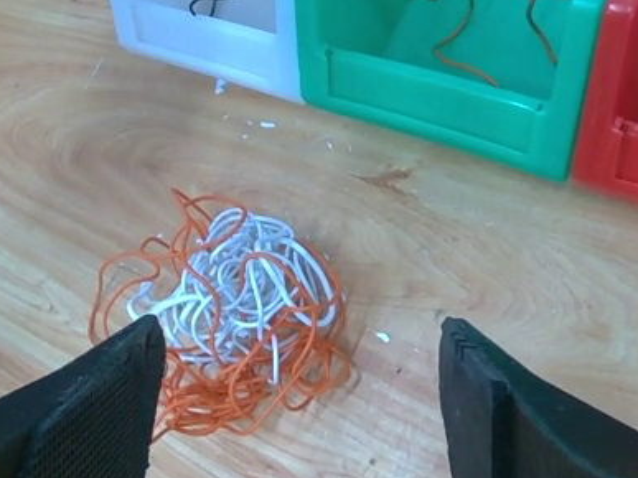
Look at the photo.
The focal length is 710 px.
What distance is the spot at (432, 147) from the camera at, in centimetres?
31.6
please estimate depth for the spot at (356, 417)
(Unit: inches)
11.6
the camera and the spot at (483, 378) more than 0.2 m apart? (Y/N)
N.
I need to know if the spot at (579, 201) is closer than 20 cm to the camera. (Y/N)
N.
